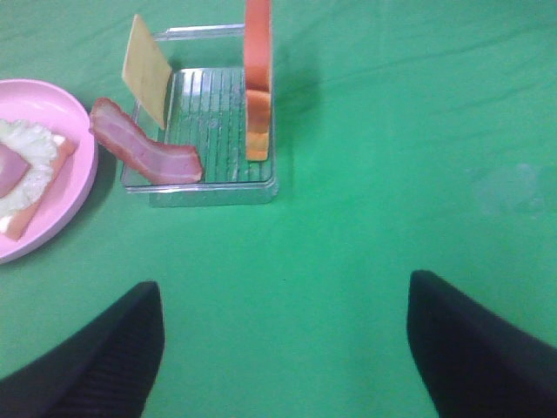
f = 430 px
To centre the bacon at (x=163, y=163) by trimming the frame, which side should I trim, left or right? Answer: Right
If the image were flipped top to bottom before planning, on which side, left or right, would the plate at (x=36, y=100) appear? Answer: Left
